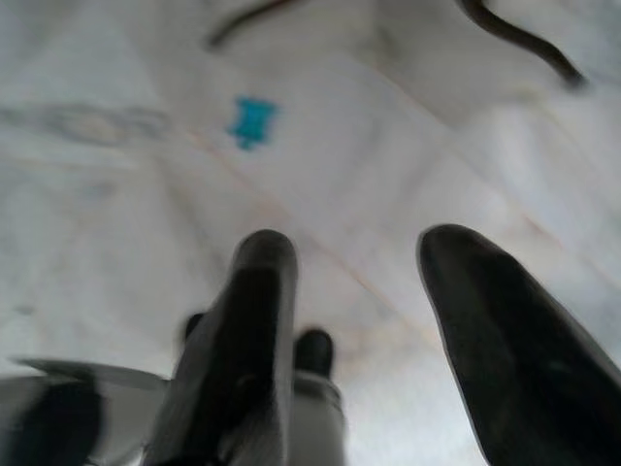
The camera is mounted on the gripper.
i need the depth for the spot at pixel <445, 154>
0.656 meters
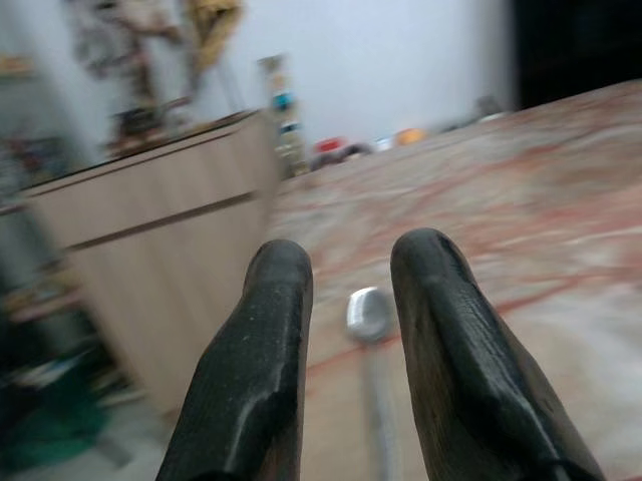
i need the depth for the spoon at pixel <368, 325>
0.340 meters
